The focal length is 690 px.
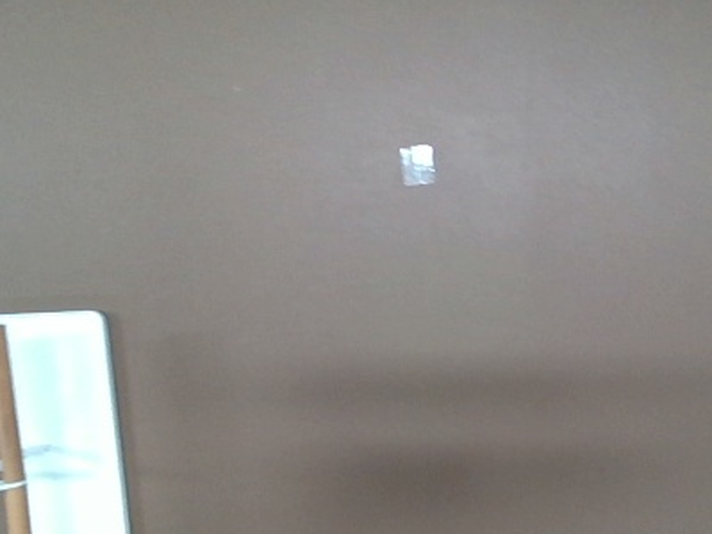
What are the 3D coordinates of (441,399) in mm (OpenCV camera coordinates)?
(74, 113, 582)

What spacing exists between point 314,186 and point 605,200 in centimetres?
24.1

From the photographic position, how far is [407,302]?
58.3cm

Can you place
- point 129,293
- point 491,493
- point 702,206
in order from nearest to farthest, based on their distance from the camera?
1. point 702,206
2. point 491,493
3. point 129,293

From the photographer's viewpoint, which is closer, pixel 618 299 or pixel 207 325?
pixel 618 299

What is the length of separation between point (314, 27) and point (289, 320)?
242mm

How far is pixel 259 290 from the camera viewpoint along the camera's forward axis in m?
0.605

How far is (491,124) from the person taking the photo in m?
0.564

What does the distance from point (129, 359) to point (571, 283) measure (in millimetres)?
389

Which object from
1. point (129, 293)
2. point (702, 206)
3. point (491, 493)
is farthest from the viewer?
point (129, 293)

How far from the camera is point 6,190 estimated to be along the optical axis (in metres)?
0.640

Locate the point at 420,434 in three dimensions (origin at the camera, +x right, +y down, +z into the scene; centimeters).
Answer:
(5.6, 14.5, 58.7)

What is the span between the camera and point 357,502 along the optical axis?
59.9 centimetres

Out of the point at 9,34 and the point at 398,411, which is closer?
the point at 398,411

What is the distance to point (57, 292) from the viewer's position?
2.089 ft

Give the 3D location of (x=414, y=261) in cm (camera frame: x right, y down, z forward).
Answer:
(5.0, -0.4, 58.1)

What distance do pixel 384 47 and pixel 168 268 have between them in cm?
26.1

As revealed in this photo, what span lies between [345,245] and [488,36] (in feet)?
0.672

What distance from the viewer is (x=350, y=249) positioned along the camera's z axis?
1.934 ft

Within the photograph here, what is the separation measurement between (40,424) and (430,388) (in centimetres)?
35.1

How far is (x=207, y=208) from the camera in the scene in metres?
0.610

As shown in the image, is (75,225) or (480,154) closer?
(480,154)

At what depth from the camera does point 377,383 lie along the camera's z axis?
23.27 inches
